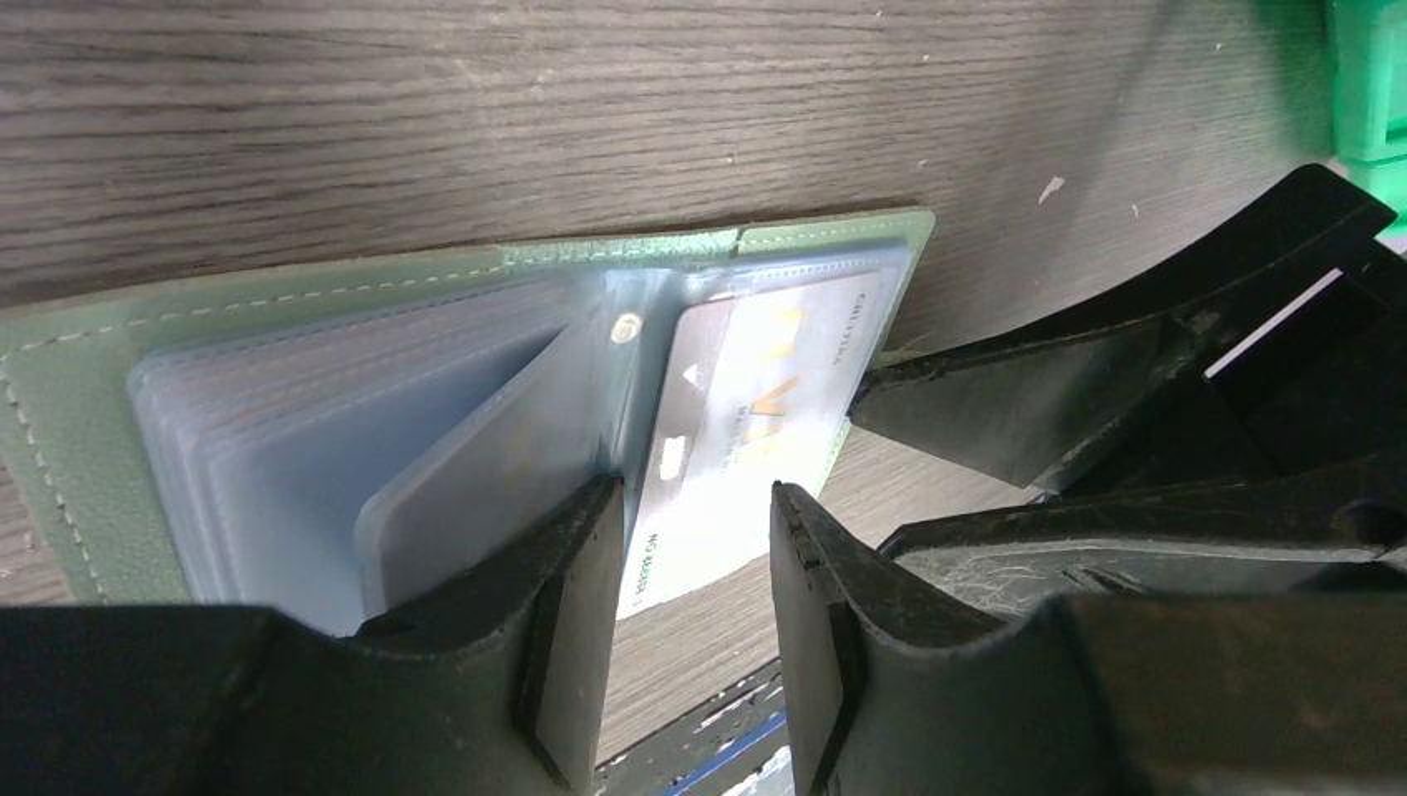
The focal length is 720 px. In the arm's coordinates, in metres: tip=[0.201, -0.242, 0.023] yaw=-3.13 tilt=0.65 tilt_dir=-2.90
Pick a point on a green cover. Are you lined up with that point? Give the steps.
Green cover: at (75, 340)
Going straight down, the gripper lands at: (666, 462)
Error right in the picture: about -0.075 m
Error up in the picture: about 0.067 m
Picture right, in the arm's axes = (cos(yaw), sin(yaw)) = (cos(-3.13), sin(-3.13)) = (-1.000, -0.012)
Picture up, in the arm's axes = (-sin(yaw), cos(yaw)) = (0.012, -1.000)
Move = error right * picture right + error up * picture up = -0.075 * (-1.000, -0.012) + 0.067 * (0.012, -1.000) = (0.076, -0.066) m
Target = tip + move = (0.201, -0.242) + (0.076, -0.066) = (0.277, -0.308) m
Length of the move = sqrt(0.076^2 + (-0.066)^2) = 0.101 m
Lined up (within 0.02 m)? 0.101 >= 0.02, so no
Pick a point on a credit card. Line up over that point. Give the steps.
Credit card: at (769, 355)
Going straight down, the gripper lands at: (666, 462)
Error right in the picture: about 0.026 m
Error up in the picture: about 0.019 m
Picture right, in the arm's axes = (cos(yaw), sin(yaw)) = (cos(-3.13), sin(-3.13)) = (-1.000, -0.012)
Picture up, in the arm's axes = (-sin(yaw), cos(yaw)) = (0.012, -1.000)
Move = error right * picture right + error up * picture up = 0.026 * (-1.000, -0.012) + 0.019 * (0.012, -1.000) = (-0.026, -0.019) m
Target = tip + move = (0.201, -0.242) + (-0.026, -0.019) = (0.175, -0.261) m
Length of the move = sqrt((-0.026)^2 + (-0.019)^2) = 0.032 m
Lined up before moving (within 0.02 m)? 0.032 >= 0.02, so no
